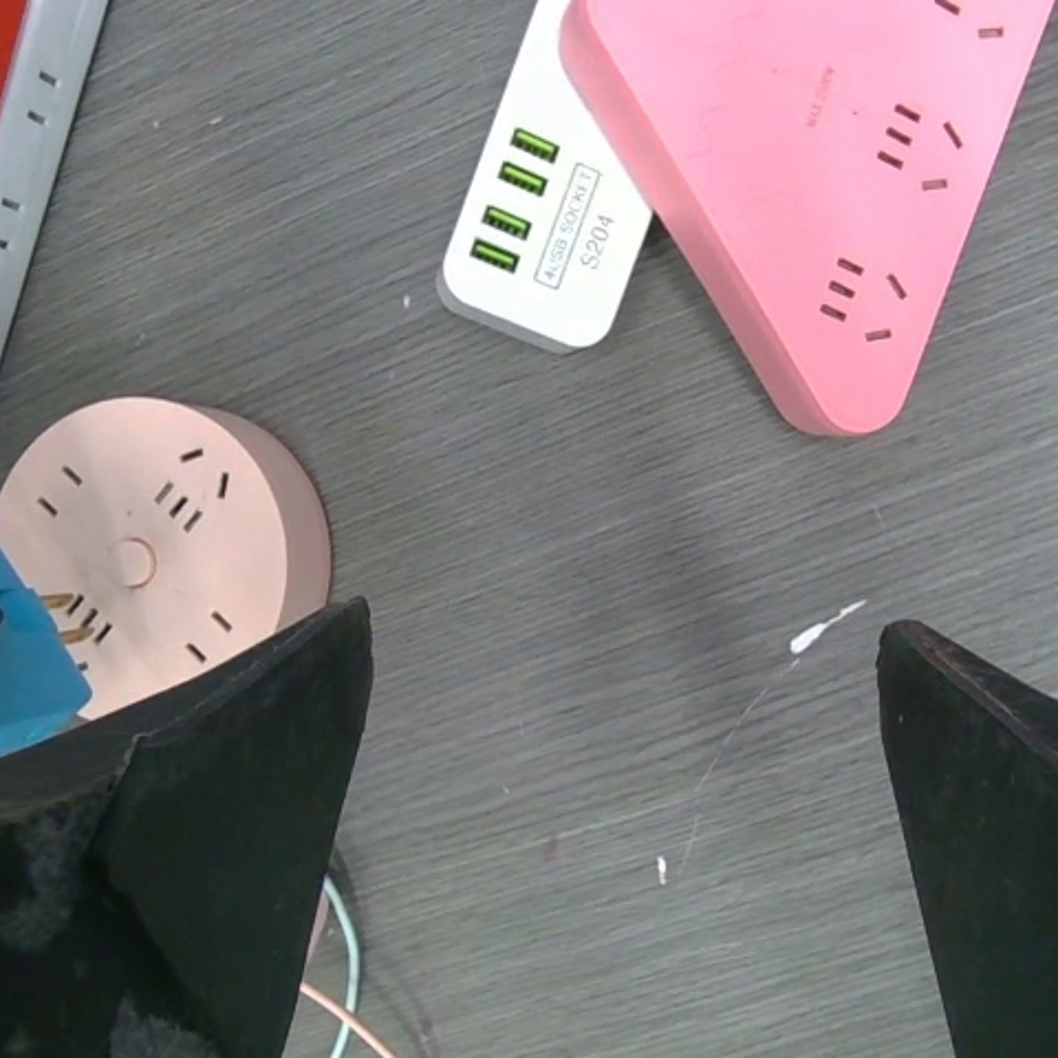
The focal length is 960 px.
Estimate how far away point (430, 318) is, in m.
0.302
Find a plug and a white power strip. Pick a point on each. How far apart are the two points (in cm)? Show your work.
Plug: pixel (20, 693), depth ≈ 23.9 cm
White power strip: pixel (554, 214), depth ≈ 25.7 cm
Offset across the image ≈ 18.4 cm
Depth offset = 25.7 - 23.9 = 1.8 cm
Distance = √(offset across the image² + depth offset²) = √(18.4² + 1.8²) = 18.5 cm
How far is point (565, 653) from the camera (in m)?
0.296
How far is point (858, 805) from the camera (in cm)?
28.3
